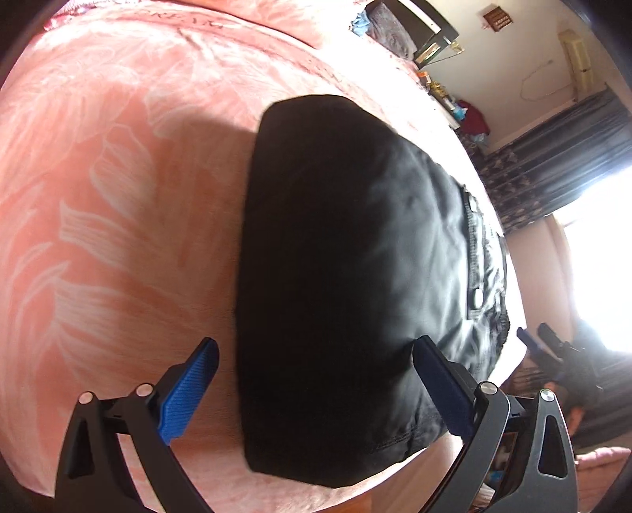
**Question:** distance from the surface at (196, 354) to the surface at (458, 103)?
**Answer:** about 238.2 cm

**Question:** The surface at (258, 324) to the surface at (376, 99), how far?
**Answer:** about 48.2 cm

**Question:** Report the depth value at the surface at (376, 99).
**Answer:** about 39.0 cm

